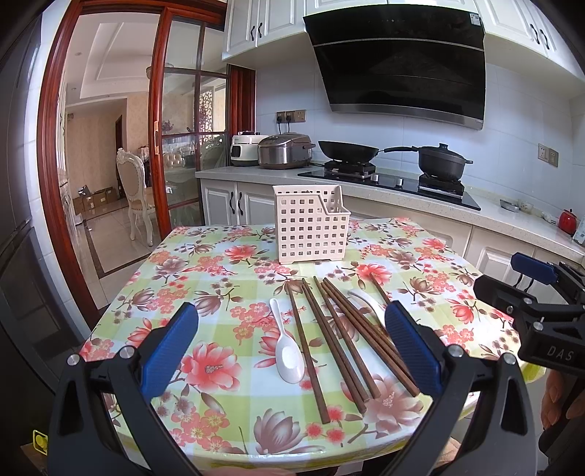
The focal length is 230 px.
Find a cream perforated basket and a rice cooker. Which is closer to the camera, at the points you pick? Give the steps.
Cream perforated basket: at (311, 222), depth: about 43.1 cm
Rice cooker: at (244, 144), depth: about 139.5 cm
Compare the depths: 43.1 < 139.5
Answer: cream perforated basket
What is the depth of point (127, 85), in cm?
283.0
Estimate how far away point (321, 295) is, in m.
0.37
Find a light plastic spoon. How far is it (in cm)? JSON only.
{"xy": [289, 357], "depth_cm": 23.7}
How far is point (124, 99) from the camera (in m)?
3.13
